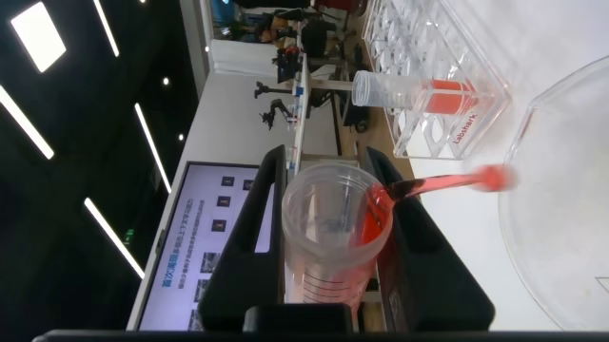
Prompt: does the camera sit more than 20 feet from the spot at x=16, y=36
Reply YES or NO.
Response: NO.

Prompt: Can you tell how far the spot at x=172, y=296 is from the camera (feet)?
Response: It's about 8.5 feet away.

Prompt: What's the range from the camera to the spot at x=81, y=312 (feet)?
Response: 13.2 feet or so.

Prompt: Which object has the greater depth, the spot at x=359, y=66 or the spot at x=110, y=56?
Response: The spot at x=110, y=56 is further away.

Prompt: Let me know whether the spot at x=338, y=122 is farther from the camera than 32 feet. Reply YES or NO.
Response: NO.

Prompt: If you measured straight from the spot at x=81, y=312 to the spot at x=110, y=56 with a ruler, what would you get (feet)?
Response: Close to 11.5 feet.

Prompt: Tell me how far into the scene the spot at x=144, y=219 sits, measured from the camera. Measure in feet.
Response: About 16.8 feet.

